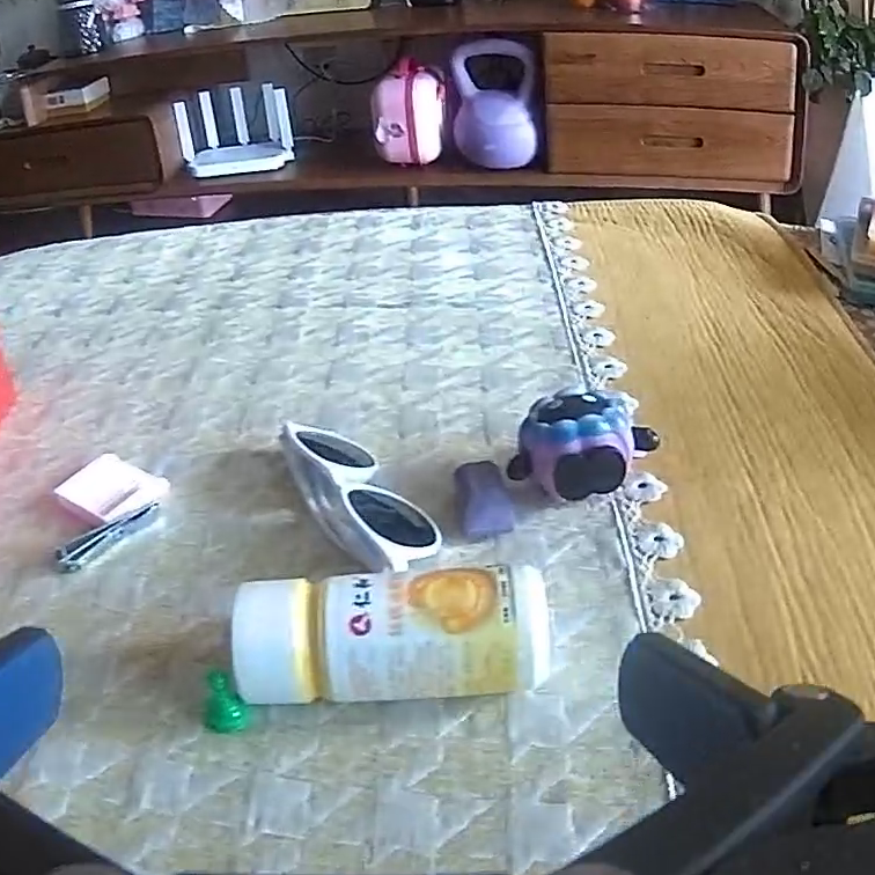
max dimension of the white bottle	10.4 cm
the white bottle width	4.2 cm
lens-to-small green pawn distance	29.1 cm
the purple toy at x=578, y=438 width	4.9 cm
